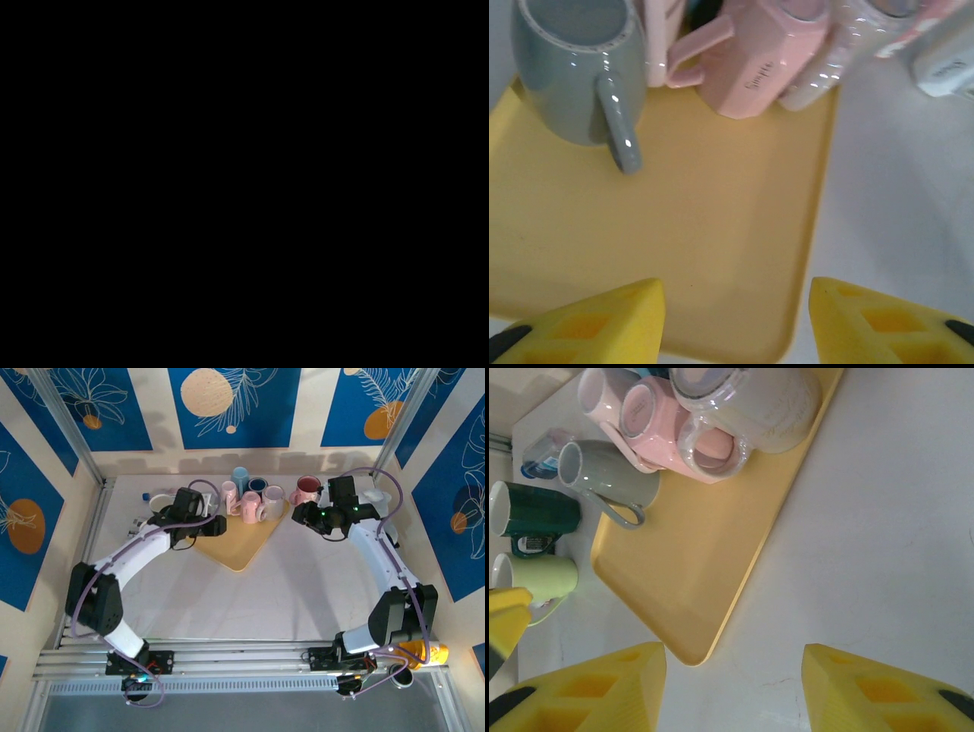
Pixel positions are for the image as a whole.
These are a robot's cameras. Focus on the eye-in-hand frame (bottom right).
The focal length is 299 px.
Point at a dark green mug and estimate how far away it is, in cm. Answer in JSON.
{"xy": [530, 512], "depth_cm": 43.8}
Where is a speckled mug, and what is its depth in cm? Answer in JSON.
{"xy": [754, 406], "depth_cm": 21.9}
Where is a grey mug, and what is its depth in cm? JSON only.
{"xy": [610, 474], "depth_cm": 34.7}
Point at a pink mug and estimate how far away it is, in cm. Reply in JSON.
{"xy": [649, 415], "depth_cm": 24.8}
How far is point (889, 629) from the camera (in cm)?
24.6
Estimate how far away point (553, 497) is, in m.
0.472
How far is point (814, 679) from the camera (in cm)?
8.2
